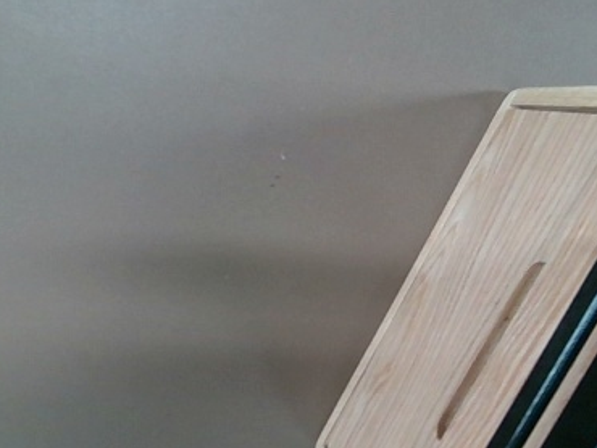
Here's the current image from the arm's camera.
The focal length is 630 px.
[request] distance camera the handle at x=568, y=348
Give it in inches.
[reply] Maybe 10.1in.
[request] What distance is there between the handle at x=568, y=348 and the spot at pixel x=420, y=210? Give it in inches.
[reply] It's about 10.3in.
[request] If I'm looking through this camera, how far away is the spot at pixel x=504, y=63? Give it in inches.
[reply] 19.7in from the camera.
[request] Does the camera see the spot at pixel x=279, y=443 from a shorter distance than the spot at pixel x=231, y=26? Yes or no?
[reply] no
